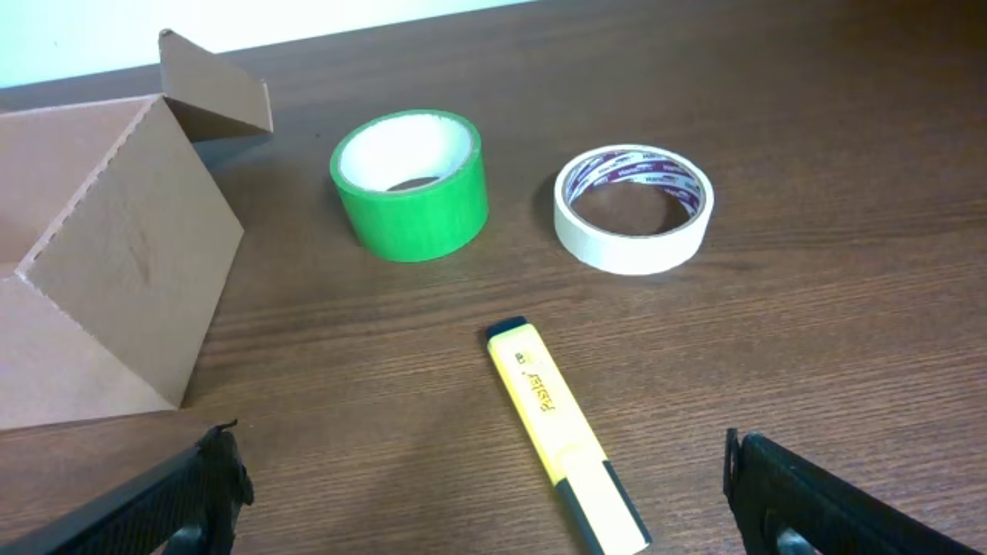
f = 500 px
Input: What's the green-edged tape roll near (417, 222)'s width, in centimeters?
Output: About 8.1 centimeters.
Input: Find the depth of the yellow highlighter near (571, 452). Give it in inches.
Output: Somewhere near 8.0 inches.
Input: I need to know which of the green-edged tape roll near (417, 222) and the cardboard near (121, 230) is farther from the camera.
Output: It's the green-edged tape roll.
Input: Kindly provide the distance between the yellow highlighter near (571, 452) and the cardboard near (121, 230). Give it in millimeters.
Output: Roughly 221 millimeters.
